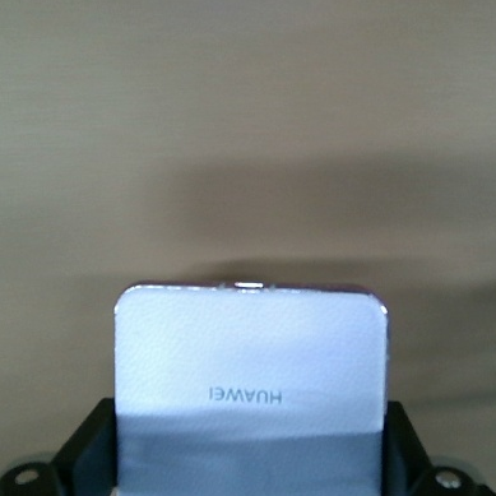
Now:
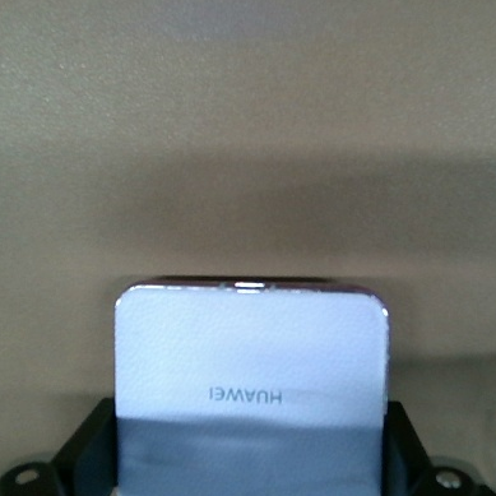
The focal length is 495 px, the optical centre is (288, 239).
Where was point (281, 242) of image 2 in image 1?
[427, 197]
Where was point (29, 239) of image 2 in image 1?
[236, 214]
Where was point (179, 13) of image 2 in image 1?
[341, 28]
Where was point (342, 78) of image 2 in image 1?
[465, 65]
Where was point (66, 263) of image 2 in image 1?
[265, 230]
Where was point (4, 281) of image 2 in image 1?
[218, 249]
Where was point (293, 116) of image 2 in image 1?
[431, 98]
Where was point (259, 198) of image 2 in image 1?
[409, 164]
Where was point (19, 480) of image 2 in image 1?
on the gripper
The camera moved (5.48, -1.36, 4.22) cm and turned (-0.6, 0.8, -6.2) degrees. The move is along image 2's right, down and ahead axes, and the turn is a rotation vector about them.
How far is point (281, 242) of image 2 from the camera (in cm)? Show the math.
In image 1: (427, 197)
Lens distortion: small
Without the rotation = (427, 197) rotated by (0.6, -0.8, 6.2) degrees = (424, 207)
Parallax in x = 424 - 281 = 143 px
Pixels from centre = 424 - 288 = 136 px
Depth = (focal length * move right - pixels from centre * move ahead) / parallax = (495 * 5.48 - 136 * 4.22) / 143 = (2712.6 - 573.92) / 143 = 2138.68 / 143 = 15.0 cm
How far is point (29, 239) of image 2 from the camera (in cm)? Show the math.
In image 1: (236, 214)
Lens distortion: small
Without the rotation = (236, 214) rotated by (0.6, -0.8, 6.2) degrees = (232, 203)
Parallax in x = 232 - 29 = 203 px
Pixels from centre = 232 - 288 = -56 px
Depth = (focal length * move right - pixels from centre * move ahead) / parallax = (495 * 5.48 - (-56) * 4.22) / 203 = (2712.6 - (-236.32)) / 203 = 2948.92 / 203 = 14.5 cm
